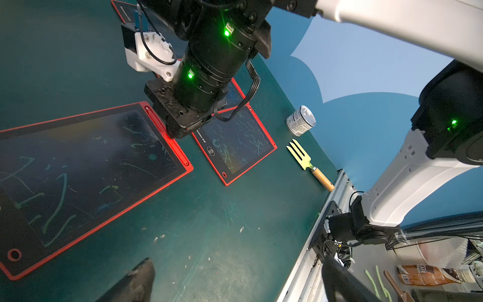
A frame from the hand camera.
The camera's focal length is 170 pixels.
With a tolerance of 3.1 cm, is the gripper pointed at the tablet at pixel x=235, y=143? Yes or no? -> no
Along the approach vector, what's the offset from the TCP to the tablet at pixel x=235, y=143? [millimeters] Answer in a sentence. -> Ignoring sideways offset, the tablet at pixel x=235, y=143 is ahead of the fingertips along the tool axis by 296 mm.
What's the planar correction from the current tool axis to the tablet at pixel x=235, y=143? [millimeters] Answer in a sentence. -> Aligning the claw with the tablet at pixel x=235, y=143 in the gripper's own frame takes 7 mm left and 50 mm down.
